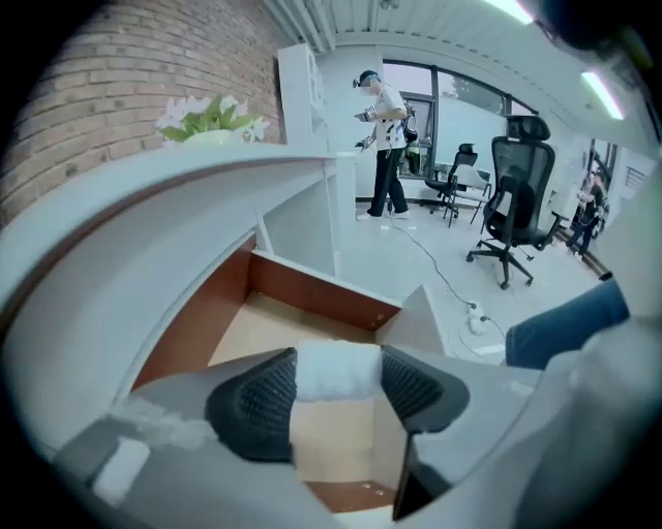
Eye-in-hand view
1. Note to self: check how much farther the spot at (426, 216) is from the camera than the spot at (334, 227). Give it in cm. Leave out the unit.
78.0
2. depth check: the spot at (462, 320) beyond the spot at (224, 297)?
yep
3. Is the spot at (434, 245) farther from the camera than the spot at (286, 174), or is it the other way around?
spot at (434, 245)
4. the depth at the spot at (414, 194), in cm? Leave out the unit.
223.5
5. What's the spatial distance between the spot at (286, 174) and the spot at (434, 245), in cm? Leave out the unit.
141.9
